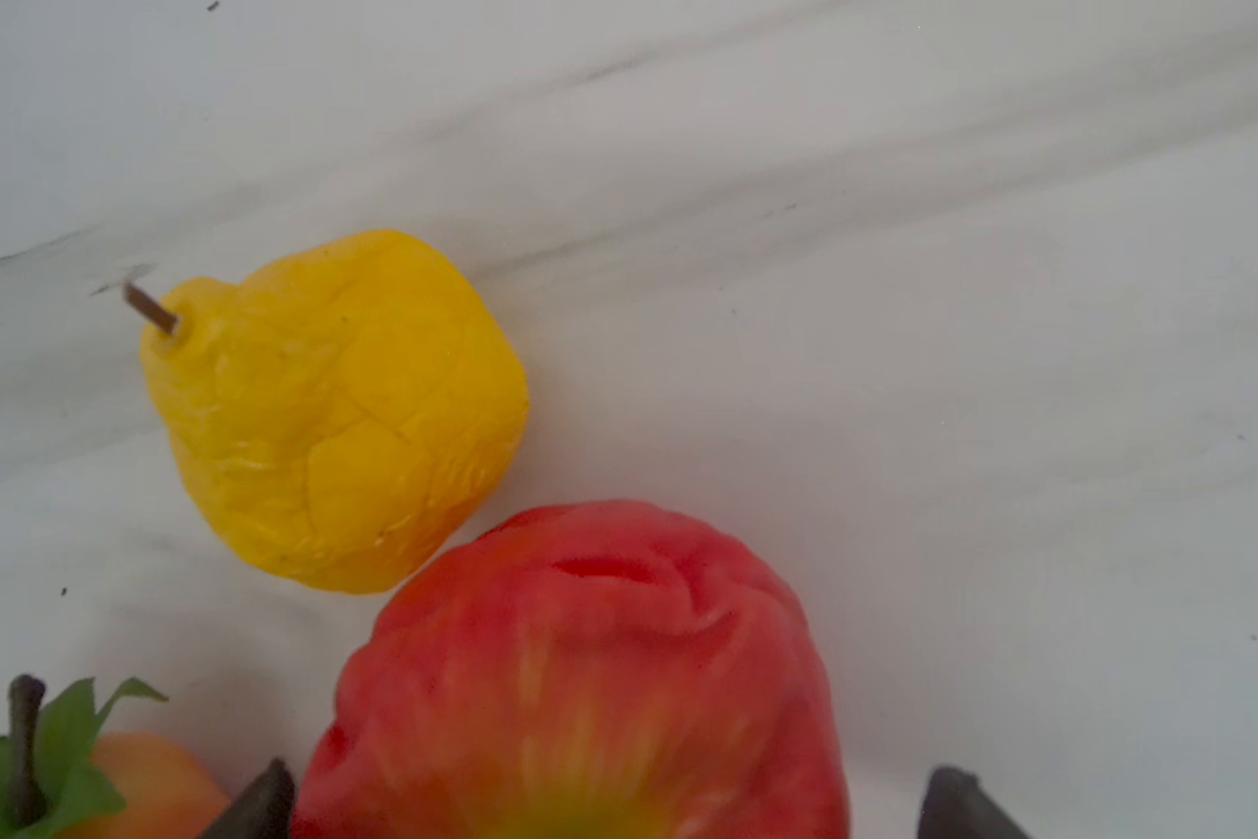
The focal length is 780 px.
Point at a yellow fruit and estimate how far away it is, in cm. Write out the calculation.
Location: (337, 407)
Endpoints: (182, 476), (513, 349)
Apparent span = √((513 - 182)² + (476 - 349)²) = 355 px
Actual span ≈ 5.1 cm
Distance = focal length · actual span / apparent span = 780 · 5.1 / 355 = 11.2 cm
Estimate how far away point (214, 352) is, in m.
0.098
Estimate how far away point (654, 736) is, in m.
0.076
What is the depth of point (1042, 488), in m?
0.128
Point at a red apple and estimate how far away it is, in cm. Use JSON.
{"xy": [568, 755], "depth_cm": 7.6}
